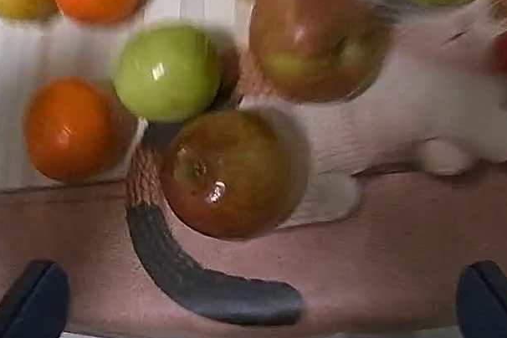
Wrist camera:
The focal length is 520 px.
Using top-left origin pixel coordinates, which of the brown apple at x=224, y=167 or the larger red apple at x=317, y=39 has the maximum vertical coordinate?

the brown apple

A horizontal scan of the image sees the brown apple at x=224, y=167 before the larger red apple at x=317, y=39. At which edge, right or left, does the scan finish?

right

If the brown apple at x=224, y=167 and the larger red apple at x=317, y=39 exchange spots in this image, where does the larger red apple at x=317, y=39 sit relative to the brown apple at x=224, y=167, left or right?

left

